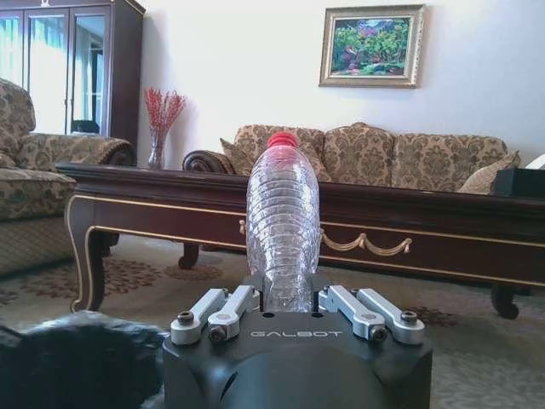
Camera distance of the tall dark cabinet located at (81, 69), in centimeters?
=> Approximately 312 cm.
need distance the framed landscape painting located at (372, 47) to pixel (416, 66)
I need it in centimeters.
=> Approximately 39 cm.
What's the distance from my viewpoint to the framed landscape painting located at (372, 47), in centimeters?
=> Approximately 278 cm.
